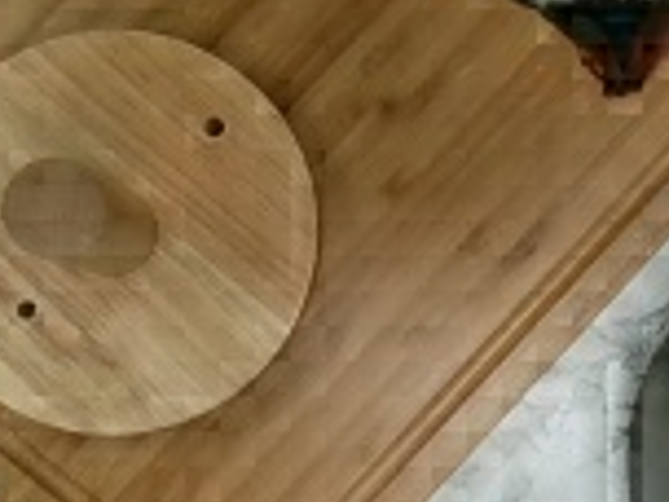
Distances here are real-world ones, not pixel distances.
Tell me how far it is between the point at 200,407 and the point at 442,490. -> 10.0cm.
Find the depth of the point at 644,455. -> 48.2cm.
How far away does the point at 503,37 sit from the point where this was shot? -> 50.2cm.
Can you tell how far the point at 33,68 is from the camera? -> 49.5cm.
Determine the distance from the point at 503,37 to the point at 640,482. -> 17.4cm.
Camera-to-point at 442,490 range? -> 51.1cm.
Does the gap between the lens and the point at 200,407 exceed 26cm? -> Yes.
